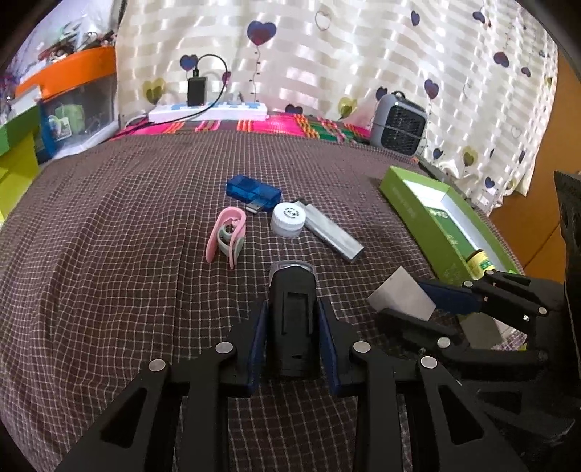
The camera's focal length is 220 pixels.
Prompt: If the lens is focused on the pink clip, should I tell the photographer to turn the focus farther or nearer to sharpen the white power strip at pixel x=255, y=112?
Response: farther

Prompt: If a banner gradually covered the image from the bottom up, which of the white power strip or the pink clip would be hidden first?
Response: the pink clip

Prompt: Trimming the image upward from its lower edge, which of the white power strip or the pink clip is the first to be trimmed off?
Response: the pink clip

Prompt: To keep a napkin apart from the green box at pixel x=416, y=197, which side of the photo, right or left, should it be placed on?
Response: left

Prompt: With only the camera's flash as light, would the white power strip receive more flash light than the white round cap at pixel x=287, y=222?
Response: no

